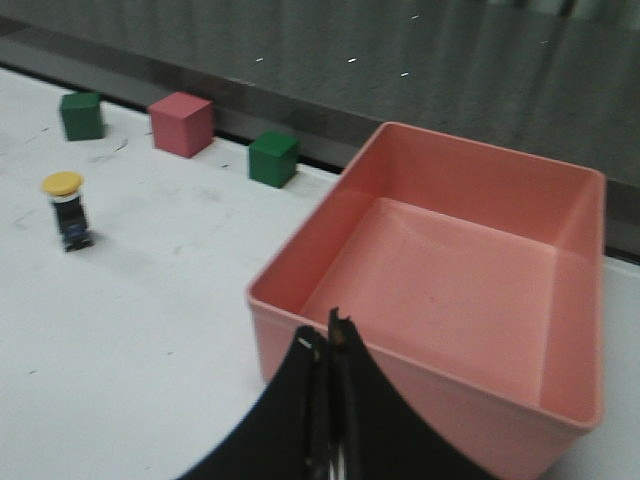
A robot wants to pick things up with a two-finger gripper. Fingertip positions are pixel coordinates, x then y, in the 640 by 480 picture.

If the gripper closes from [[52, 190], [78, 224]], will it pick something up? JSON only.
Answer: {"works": true}

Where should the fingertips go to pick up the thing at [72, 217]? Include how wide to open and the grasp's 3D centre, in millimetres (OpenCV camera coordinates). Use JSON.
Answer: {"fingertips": [[38, 213], [100, 197]], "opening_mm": 59, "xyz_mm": [-255, -24, 512]}

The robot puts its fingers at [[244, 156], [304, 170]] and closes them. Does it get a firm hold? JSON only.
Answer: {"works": true}

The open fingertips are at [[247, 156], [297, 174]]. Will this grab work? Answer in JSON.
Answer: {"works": true}

